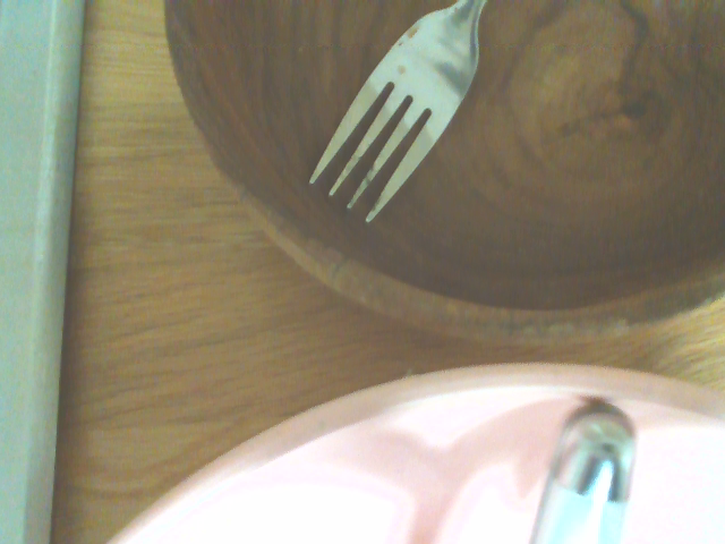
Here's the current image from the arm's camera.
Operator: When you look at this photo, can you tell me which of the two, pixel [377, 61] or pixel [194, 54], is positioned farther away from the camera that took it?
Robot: Pixel [377, 61].
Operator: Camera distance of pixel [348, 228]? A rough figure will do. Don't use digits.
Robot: Nineteen centimetres.
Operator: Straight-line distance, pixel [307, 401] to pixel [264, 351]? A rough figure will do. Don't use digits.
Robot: Two centimetres.
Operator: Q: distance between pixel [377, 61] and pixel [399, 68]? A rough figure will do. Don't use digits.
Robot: One centimetre.
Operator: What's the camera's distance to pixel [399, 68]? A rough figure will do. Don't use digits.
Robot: Twenty-one centimetres.
